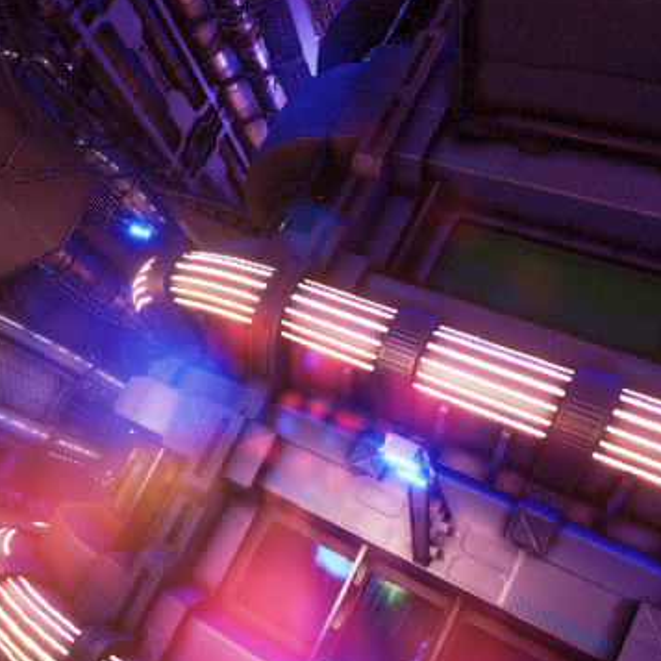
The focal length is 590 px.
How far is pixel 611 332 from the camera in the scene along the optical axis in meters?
7.37

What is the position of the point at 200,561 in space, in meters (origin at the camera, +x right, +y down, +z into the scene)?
(-1.64, 2.92, 7.02)

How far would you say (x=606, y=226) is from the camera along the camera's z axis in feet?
24.7

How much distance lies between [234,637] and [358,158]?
6.14 metres

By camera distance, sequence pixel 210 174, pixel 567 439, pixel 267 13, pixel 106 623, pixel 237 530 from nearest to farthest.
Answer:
pixel 567 439
pixel 106 623
pixel 237 530
pixel 267 13
pixel 210 174

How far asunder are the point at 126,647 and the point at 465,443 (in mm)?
4380

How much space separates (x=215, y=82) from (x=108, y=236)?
7408 mm

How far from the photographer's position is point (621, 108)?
720 centimetres

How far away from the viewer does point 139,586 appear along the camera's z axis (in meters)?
6.39

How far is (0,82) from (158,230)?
3134 centimetres

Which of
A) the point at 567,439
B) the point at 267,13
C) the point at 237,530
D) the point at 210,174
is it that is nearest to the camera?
the point at 567,439

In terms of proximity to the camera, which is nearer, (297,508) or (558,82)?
(297,508)

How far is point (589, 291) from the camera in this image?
766 centimetres

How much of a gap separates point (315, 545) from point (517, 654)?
103 inches

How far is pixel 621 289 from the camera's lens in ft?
24.9

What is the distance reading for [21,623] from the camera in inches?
238

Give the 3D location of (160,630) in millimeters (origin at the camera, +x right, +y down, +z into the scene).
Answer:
(-1957, 3427, 6229)

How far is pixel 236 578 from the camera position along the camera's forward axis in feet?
22.8

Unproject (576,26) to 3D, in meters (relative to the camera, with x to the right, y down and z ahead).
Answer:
(2.48, -2.99, 6.75)

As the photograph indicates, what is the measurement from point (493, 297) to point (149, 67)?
480 inches

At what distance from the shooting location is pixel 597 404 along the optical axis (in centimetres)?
543

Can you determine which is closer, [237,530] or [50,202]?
[237,530]

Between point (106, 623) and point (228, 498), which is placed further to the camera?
point (228, 498)
